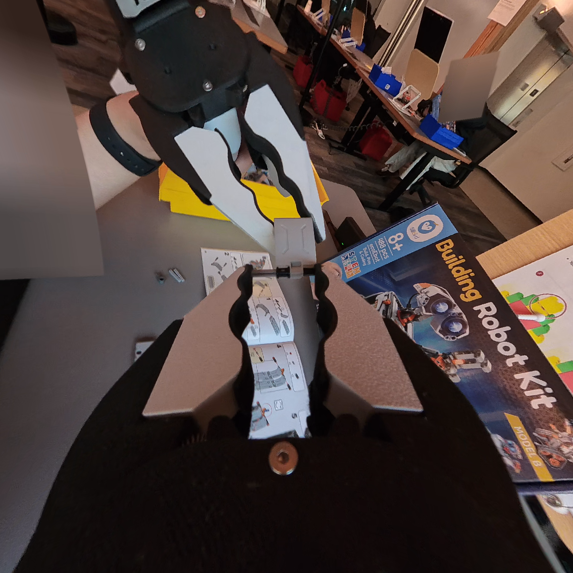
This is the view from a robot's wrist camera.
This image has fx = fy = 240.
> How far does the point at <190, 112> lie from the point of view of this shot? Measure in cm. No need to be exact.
15 centimeters
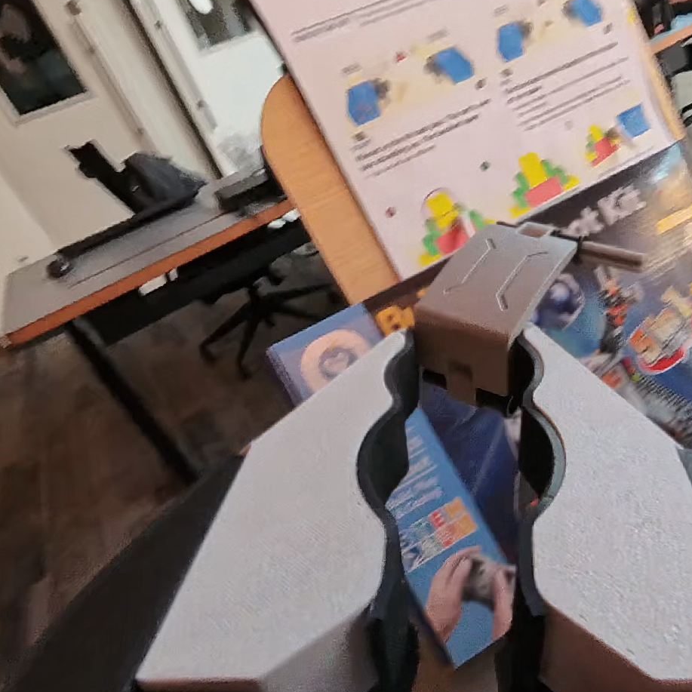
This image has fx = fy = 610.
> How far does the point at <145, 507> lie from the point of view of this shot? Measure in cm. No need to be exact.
213 centimeters
